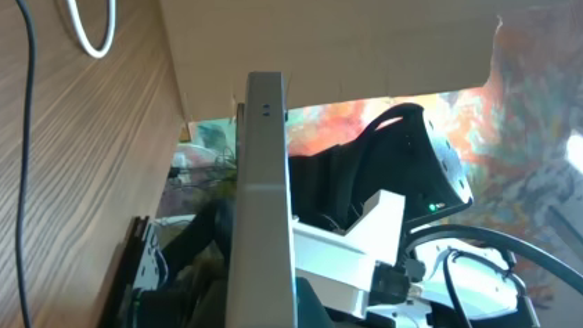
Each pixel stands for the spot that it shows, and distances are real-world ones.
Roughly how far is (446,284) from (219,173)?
2.214 metres

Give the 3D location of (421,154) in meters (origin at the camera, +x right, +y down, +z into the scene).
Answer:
(0.067, -0.005, 0.240)

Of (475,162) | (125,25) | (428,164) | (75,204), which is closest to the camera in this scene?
(428,164)

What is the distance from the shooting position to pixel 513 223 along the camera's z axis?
129.48 inches

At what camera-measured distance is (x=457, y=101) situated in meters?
2.664

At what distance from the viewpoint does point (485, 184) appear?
9.961 feet

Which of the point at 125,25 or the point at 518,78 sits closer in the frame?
the point at 125,25

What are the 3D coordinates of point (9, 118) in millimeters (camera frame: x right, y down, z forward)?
(-223, -36, 337)

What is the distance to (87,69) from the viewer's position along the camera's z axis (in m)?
0.486

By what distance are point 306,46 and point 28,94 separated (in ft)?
2.004

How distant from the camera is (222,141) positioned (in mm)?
2541

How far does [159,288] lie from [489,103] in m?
2.556

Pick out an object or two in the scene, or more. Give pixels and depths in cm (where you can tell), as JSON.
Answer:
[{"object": "phone", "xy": [265, 212], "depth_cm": 8.0}, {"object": "charger cable", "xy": [25, 130]}]

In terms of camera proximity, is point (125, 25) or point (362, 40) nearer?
point (125, 25)

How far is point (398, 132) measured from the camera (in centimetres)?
25.0

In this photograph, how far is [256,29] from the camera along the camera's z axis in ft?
2.821

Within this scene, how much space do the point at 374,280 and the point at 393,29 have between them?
79.7 centimetres

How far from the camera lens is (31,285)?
352 millimetres
